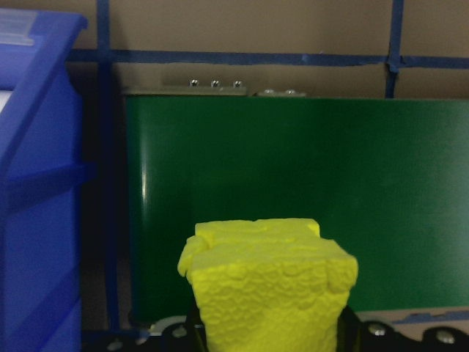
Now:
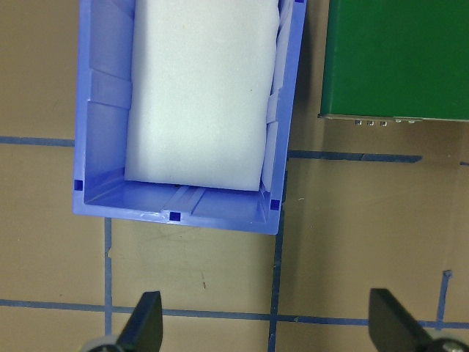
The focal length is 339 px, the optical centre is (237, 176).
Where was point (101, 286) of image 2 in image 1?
out of view
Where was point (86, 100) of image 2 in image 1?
out of view
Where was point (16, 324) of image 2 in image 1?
out of view
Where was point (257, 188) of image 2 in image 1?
out of view
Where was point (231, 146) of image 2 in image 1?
out of view
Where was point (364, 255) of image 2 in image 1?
out of view
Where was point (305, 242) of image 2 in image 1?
out of view
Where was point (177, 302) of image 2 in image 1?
out of view
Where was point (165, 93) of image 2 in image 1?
out of view
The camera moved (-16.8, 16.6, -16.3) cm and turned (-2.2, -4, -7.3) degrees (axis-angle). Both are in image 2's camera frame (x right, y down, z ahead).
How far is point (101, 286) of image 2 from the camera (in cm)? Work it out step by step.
Match in image 1: out of view, so can't triangulate
Depth ≈ 49.2 cm
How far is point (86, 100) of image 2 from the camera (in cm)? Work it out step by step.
Match in image 1: out of view, so can't triangulate
Depth ≈ 32.2 cm
